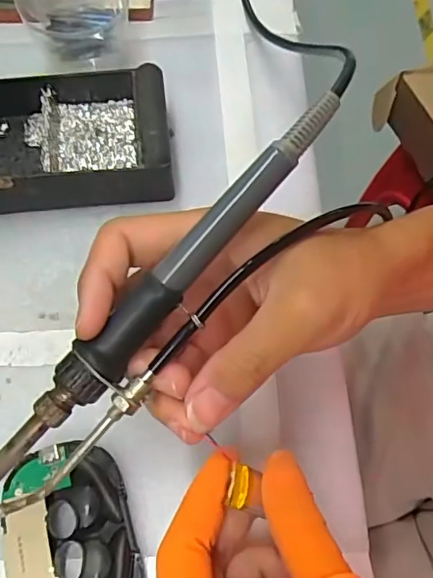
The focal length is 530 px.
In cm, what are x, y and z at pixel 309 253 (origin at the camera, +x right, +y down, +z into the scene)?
(3.6, -1.4, 21.1)

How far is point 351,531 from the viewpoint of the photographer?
0.234 meters

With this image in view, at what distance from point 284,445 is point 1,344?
0.152 meters

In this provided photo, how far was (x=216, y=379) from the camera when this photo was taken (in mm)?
191

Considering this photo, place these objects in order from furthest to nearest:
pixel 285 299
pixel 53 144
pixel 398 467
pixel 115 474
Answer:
pixel 398 467, pixel 53 144, pixel 115 474, pixel 285 299

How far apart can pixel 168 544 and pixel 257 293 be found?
0.320 feet

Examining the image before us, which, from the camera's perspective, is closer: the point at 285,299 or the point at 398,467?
the point at 285,299

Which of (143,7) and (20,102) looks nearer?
(20,102)

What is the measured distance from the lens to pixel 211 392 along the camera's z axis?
191 millimetres

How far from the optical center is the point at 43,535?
21.6 cm

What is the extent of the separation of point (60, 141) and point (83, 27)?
0.077 meters

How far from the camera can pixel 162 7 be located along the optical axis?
384 millimetres

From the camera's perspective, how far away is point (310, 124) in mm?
202

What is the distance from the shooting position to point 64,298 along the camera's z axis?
0.923ft

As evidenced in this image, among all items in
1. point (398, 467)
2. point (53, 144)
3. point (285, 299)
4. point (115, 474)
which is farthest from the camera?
point (398, 467)

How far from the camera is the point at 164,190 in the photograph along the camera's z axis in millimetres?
302

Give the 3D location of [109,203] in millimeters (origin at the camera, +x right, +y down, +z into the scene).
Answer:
(-62, -49, 307)

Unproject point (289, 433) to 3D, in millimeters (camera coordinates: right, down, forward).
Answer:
(35, 70, 254)

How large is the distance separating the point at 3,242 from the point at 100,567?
18.1 cm

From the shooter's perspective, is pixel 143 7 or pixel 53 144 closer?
pixel 53 144

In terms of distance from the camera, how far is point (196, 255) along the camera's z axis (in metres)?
0.194

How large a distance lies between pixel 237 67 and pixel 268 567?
0.300 meters

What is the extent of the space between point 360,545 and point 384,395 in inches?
6.23
